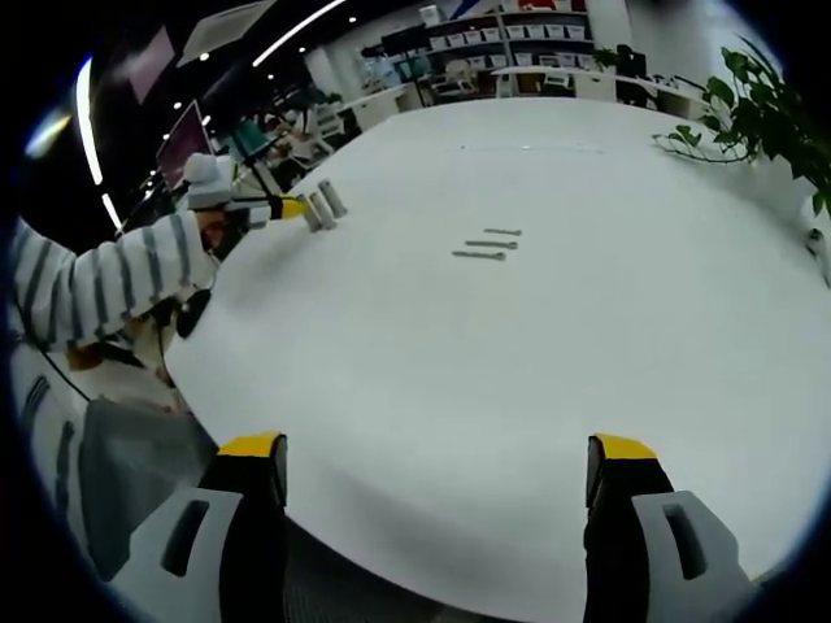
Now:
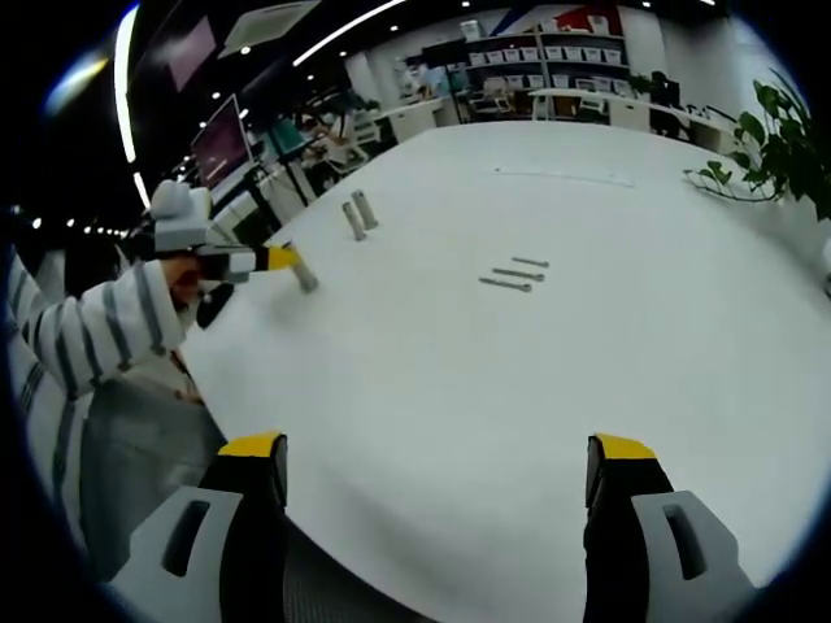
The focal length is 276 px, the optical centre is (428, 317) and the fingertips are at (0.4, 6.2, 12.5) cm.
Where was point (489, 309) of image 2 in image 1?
[463, 283]
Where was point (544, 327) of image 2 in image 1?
[522, 294]
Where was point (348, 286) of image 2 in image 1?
[322, 274]
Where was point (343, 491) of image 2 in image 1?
[345, 483]
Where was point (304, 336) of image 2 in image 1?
[284, 329]
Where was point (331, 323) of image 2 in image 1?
[309, 313]
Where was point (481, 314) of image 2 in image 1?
[456, 287]
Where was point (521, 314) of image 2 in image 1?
[496, 285]
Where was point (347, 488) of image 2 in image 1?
[349, 480]
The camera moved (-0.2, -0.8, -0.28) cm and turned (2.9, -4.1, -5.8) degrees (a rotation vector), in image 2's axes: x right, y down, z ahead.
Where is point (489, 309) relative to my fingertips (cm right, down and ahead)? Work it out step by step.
Same point in image 1: (463, 283)
Lens distortion: small
With the camera's turn undone = (463, 283) rotated by (-2.9, 4.1, 5.8) degrees = (486, 301)
Disparity in y = 301 − 309 = -8 px, too small to triangulate
Estimated depth ≈ 24.3 cm
Right of the camera ≈ 5.5 cm
Down from the camera ≈ -0.8 cm
From the fingertips = (right, down, depth) − fingertips = (5.5, -0.8, 24.3) − (0.4, 6.2, 12.5) = (5.1, -7.0, 11.8) cm
Between the fingers? no
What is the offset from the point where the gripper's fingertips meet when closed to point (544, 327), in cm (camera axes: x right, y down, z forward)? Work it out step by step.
Same point in image 1: (522, 294)
Lens distortion: small
With the camera's turn undone = (522, 294) rotated by (-2.9, 4.1, 5.8) degrees = (546, 318)
Disparity in y = 318 − 327 = -9 px, too small to triangulate
Estimated depth ≈ 21.3 cm
Right of the camera ≈ 9.6 cm
Down from the camera ≈ 0.8 cm
From the fingertips = (right, down, depth) − fingertips = (9.6, 0.8, 21.3) − (0.4, 6.2, 12.5) = (9.2, -5.4, 8.8) cm
Between the fingers? no
